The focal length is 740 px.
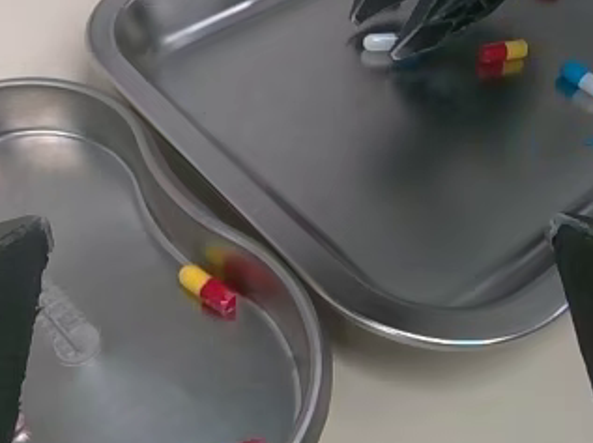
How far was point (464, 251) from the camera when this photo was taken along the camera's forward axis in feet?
0.795

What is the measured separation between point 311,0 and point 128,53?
0.096 meters

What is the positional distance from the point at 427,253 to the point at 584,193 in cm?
6.4

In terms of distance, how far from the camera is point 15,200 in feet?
0.811

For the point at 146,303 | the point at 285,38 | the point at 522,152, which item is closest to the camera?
the point at 146,303

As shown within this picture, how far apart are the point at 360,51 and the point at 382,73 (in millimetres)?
17

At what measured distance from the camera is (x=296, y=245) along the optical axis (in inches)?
8.43

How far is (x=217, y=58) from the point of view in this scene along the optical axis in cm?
30.2

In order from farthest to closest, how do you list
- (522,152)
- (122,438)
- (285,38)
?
(285,38)
(522,152)
(122,438)

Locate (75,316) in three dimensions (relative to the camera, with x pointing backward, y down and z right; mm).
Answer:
(-221, 29, -67)

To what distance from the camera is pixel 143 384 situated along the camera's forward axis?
0.208 m

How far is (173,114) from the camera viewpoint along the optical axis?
0.806 feet

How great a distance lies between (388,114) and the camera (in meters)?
0.284

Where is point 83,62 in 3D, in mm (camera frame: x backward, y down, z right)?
(-294, -65, -88)

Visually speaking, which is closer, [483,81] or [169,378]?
[169,378]

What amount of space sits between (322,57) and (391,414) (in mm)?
159

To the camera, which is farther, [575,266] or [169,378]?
[169,378]

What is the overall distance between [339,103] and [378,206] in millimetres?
54

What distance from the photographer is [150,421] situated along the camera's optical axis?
0.659 ft

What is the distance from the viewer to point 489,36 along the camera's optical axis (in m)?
0.319

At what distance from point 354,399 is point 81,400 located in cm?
7.5

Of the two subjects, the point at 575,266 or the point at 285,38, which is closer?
the point at 575,266

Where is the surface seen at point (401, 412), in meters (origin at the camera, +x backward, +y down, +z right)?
(-0.203, 0.051, 0.028)
